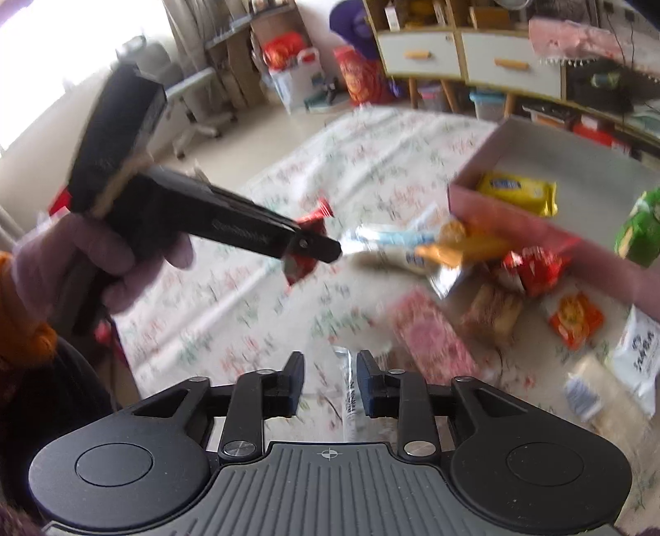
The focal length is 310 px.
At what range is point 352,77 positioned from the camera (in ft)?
4.254

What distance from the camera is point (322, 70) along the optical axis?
4.920ft

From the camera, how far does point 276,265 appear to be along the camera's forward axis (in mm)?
328

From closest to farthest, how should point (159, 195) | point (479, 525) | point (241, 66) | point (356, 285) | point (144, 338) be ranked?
point (479, 525) < point (159, 195) < point (356, 285) < point (144, 338) < point (241, 66)

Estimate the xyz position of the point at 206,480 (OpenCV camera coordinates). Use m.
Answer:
(-0.023, 0.037, 0.046)

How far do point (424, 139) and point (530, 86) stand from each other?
75.9 centimetres

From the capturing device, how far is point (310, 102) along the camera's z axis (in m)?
1.618

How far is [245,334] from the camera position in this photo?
28.1cm

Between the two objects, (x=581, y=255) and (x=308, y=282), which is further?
(x=308, y=282)

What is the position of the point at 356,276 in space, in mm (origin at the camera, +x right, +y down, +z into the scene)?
(23, -8, 285)

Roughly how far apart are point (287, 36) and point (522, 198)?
5.977 ft

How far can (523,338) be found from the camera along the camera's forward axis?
197 mm

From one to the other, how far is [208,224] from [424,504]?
147 mm

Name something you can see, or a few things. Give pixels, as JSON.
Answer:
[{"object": "thin clear wrapper", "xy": [350, 396]}]

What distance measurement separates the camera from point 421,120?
0.447 metres

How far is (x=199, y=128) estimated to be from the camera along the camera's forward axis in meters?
1.895

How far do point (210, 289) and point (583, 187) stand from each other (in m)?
0.463

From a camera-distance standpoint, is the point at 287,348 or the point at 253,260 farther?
the point at 253,260
